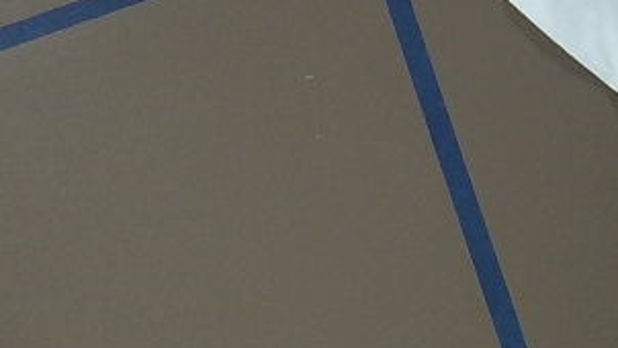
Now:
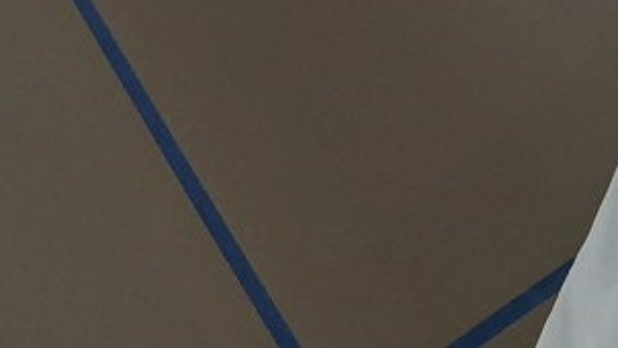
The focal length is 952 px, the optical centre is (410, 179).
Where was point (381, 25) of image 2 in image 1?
out of view
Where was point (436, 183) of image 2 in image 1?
out of view
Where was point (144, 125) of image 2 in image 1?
out of view
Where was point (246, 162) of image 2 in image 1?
out of view
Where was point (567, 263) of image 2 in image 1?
out of view
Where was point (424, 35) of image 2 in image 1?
out of view
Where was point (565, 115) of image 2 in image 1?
out of view
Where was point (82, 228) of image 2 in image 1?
out of view
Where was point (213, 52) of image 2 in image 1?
out of view
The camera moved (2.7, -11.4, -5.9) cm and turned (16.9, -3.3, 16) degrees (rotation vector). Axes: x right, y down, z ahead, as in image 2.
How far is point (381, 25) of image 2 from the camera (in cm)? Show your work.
Same point in image 1: out of view, so can't triangulate
Estimated depth ≈ 55.4 cm
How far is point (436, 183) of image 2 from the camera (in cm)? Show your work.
Same point in image 1: out of view, so can't triangulate
Estimated depth ≈ 51.3 cm
